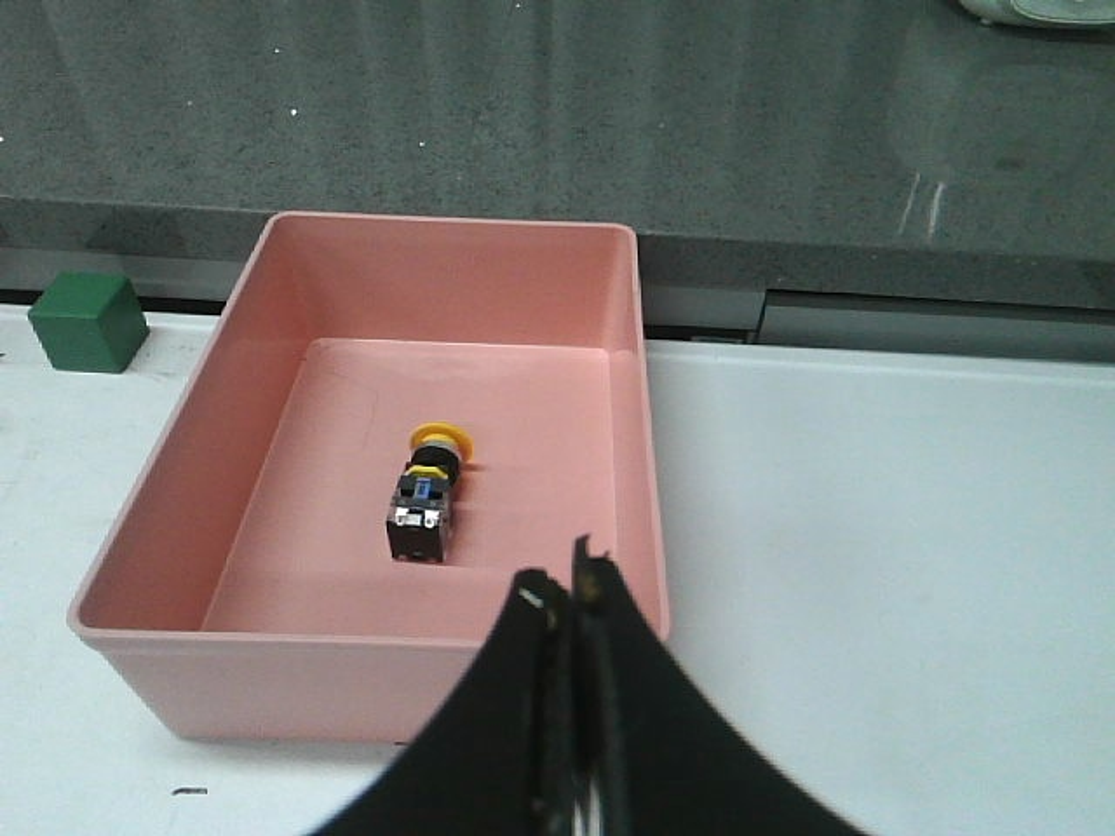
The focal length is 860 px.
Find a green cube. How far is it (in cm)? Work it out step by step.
Position in the image: (87, 321)
Opposite edges: (85, 369), (90, 273)
Apparent size = sqrt((90 - 85)**2 + (369 - 273)**2) = 96 px
True size ~ 6.5 cm
Depth = focal length * true size / apparent size = 860 * 6.5 / 96 = 58.2 cm
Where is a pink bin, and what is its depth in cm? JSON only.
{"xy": [246, 596], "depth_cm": 46.2}
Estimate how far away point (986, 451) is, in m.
0.564
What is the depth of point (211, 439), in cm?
46.2
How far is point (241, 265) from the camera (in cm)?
61.2
